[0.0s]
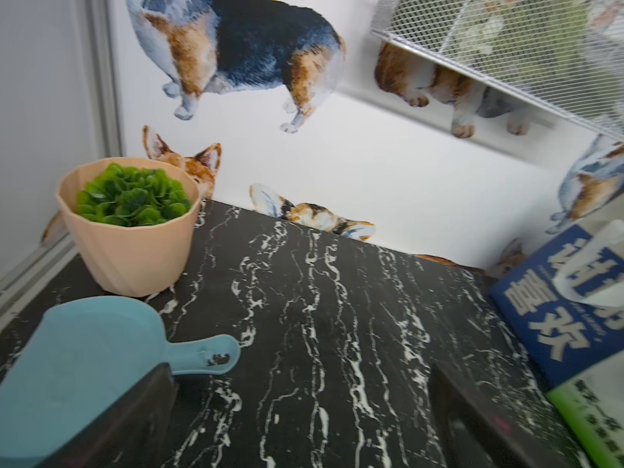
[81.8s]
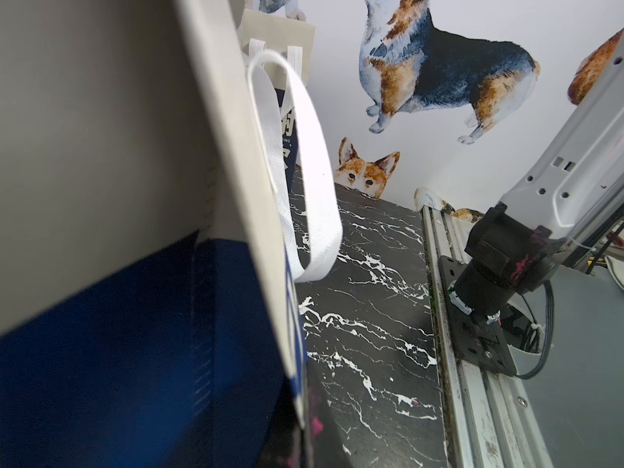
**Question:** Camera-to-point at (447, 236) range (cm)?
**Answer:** About 58.0 centimetres.

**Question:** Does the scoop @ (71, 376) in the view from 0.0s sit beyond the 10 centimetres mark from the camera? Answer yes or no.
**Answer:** Yes

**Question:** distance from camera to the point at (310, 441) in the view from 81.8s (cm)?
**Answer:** Close to 6.2 centimetres.

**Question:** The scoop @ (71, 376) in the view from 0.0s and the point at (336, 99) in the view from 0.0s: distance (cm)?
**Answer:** Close to 47.3 centimetres.

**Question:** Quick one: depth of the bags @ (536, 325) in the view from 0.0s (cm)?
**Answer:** It's 47.4 centimetres away.

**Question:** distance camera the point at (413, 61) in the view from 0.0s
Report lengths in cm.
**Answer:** 40.9 centimetres.

